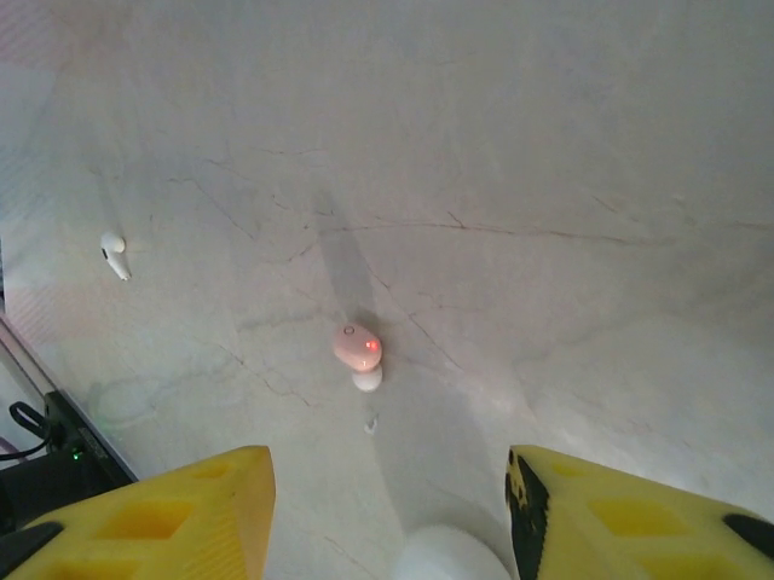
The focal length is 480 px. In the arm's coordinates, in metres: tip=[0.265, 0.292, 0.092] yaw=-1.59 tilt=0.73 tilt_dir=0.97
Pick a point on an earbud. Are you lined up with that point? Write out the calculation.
Earbud: pixel (114, 244)
Where the gripper would land if lowered straight down: (527, 384)
Gap right in the picture ≈ -0.277 m
Gap up in the picture ≈ 0.052 m
Picture right, in the arm's axes = (cos(yaw), sin(yaw)) = (cos(-1.59), sin(-1.59)) = (-0.019, -1.000)
Picture up, in the arm's axes = (-sin(yaw), cos(yaw)) = (1.000, -0.019)
Move = gap right × picture right + gap up × picture up = -0.277 × (-0.019, -1.000) + 0.052 × (1.000, -0.019) = (0.057, 0.276) m
Target = tip + move = (0.265, 0.292) + (0.057, 0.276) = (0.322, 0.568) m
Length of the move = √(0.057² + 0.276²) = 0.282 m
Lined up (within 0.02 m)? 0.282 ≥ 0.02, so no
